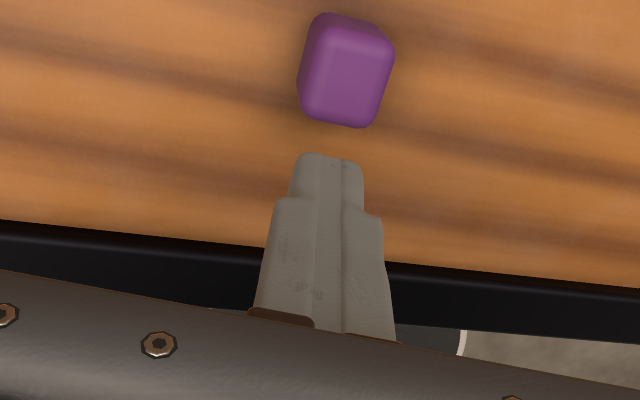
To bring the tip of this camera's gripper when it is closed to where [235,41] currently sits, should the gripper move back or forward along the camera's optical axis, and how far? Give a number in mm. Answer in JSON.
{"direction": "forward", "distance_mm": 71}

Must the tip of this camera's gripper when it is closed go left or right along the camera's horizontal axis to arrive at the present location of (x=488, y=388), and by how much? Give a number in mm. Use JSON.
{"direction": "right", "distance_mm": 23}

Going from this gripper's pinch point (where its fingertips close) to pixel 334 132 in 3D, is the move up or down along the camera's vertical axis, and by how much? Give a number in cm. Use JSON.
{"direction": "up", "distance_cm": 2.9}

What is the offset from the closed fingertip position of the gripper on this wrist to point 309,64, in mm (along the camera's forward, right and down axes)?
(46, -5, -49)

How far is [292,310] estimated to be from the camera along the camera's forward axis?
9.9cm

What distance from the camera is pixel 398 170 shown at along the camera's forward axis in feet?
0.91

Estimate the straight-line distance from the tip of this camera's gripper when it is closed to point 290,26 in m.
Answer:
0.10

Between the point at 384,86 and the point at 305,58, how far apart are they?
3.6 cm

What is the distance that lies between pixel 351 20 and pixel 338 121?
0.04 metres

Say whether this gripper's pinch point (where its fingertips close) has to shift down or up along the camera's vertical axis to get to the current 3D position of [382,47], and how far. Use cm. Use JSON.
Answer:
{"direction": "up", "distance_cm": 5.4}

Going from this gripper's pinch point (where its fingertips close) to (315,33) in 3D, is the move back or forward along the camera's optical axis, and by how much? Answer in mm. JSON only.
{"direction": "forward", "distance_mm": 46}

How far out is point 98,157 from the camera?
0.844ft

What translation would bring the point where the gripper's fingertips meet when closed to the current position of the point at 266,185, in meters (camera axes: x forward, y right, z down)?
(0.110, -0.029, -0.002)

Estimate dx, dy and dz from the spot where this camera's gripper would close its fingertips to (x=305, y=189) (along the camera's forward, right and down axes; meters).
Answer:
(-0.026, -0.005, 0.002)

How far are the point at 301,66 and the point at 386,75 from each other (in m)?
0.04

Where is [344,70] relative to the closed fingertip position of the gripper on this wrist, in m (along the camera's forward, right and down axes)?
(0.042, 0.008, -0.046)

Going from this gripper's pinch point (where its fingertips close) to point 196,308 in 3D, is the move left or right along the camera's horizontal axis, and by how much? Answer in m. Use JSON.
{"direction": "left", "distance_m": 0.019}

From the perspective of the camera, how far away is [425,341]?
110.1 centimetres

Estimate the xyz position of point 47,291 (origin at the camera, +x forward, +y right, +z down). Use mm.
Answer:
(73, -38, 13)

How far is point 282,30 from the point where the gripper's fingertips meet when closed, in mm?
102
